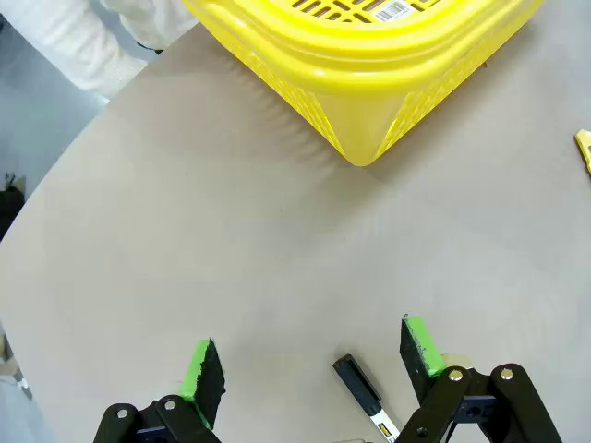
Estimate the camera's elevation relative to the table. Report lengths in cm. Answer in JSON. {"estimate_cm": 25}
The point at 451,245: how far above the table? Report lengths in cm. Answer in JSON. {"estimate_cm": 0}
